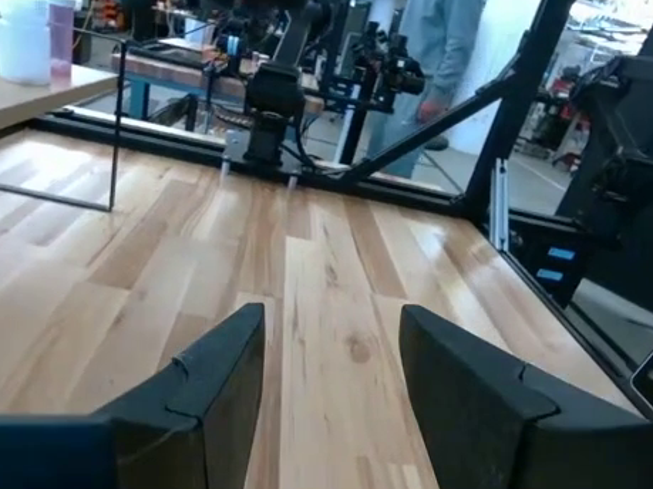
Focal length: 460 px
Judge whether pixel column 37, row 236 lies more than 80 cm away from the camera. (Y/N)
N
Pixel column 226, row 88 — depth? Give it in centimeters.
approximately 162.4 cm
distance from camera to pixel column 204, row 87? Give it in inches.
approximately 64.1 in
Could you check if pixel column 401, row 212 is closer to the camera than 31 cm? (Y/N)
N
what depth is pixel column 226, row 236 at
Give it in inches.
approximately 20.4 in
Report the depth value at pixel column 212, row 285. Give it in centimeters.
approximately 42.2 cm
